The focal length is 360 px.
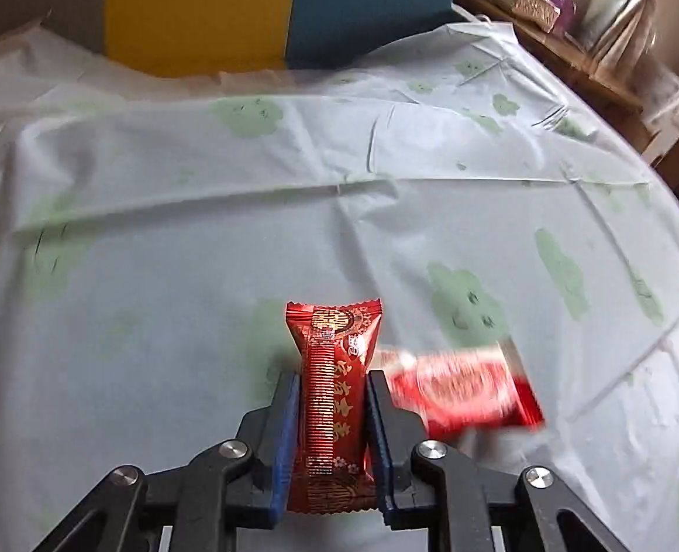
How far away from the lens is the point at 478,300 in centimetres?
18.4

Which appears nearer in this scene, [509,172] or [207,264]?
[207,264]

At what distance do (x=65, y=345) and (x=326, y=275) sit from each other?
0.123m

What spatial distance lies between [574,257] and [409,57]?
58.3cm

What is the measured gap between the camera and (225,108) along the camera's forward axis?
0.219 metres

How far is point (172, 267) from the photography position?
14.9 centimetres

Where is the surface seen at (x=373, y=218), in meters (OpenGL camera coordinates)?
(0.019, 0.032, -0.194)

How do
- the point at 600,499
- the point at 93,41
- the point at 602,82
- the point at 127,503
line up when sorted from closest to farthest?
the point at 127,503 → the point at 600,499 → the point at 93,41 → the point at 602,82

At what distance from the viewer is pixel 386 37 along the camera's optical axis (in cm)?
66.1

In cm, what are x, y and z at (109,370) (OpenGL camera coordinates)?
(-9.1, -3.7, -11.8)

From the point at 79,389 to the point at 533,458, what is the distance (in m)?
0.207

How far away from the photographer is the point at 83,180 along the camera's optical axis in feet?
0.523

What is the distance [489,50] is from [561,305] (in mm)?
609

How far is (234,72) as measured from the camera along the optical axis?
0.586m

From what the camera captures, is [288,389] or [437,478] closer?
[437,478]

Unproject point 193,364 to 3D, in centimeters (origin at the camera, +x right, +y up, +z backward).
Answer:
(-5.7, -3.5, -13.0)

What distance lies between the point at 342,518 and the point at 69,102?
0.409 meters

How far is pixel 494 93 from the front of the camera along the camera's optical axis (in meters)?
0.524

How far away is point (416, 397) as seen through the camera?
0.434 feet

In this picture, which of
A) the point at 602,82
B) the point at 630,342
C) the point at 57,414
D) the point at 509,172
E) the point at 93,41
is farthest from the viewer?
the point at 602,82

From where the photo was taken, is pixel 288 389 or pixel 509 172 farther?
pixel 509 172

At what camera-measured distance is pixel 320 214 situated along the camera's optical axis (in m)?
0.186

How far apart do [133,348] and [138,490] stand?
0.265 ft
